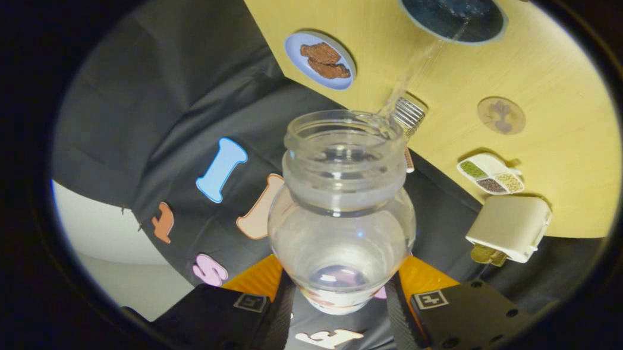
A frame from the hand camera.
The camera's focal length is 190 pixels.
what is distance of point (412, 97) to the camera
~12.9 in
Say the depth of the coaster @ (502, 114).
~7.3 in
Determine whether point (415, 113) or point (272, 100) is closer to the camera.
Point (415, 113)
Give me the depth of point (219, 57).
~28.1 in
Need to know how much deeper point (446, 264) is than point (376, 35).
~13.1 in
